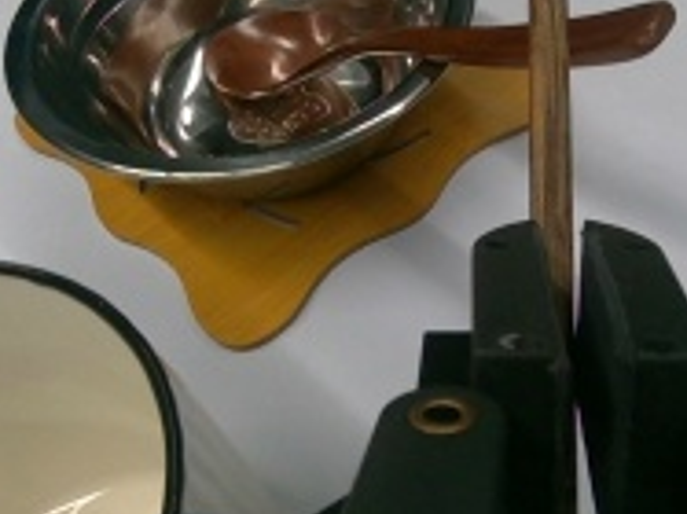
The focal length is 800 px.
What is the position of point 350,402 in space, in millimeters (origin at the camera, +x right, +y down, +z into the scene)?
(3, 39, 220)

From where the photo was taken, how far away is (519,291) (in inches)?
3.34

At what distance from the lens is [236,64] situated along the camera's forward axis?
0.280 metres

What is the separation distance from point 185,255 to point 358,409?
0.075m

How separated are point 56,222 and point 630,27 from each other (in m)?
0.192

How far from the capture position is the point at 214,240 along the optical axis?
0.837 feet

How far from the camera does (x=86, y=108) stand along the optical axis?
0.815ft

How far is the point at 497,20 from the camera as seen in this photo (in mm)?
300

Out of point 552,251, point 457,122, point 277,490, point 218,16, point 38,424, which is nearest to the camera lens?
point 552,251

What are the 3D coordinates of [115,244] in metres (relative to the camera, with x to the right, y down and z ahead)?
(-0.069, -0.004, 0.265)

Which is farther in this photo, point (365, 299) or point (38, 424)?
point (365, 299)

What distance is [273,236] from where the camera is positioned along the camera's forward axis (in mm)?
252

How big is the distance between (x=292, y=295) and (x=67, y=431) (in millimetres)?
75

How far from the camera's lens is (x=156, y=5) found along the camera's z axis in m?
0.284

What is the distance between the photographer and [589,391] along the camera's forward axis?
8.6 centimetres

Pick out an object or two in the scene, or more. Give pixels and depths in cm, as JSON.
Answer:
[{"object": "orange coaster", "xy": [255, 269], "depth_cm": 24.6}, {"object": "thin wooden stick", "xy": [545, 5], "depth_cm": 11.6}, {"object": "brown spoon", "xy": [439, 42], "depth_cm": 21.1}]

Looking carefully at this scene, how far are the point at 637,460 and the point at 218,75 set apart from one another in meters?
0.232

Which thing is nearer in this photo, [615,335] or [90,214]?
[615,335]
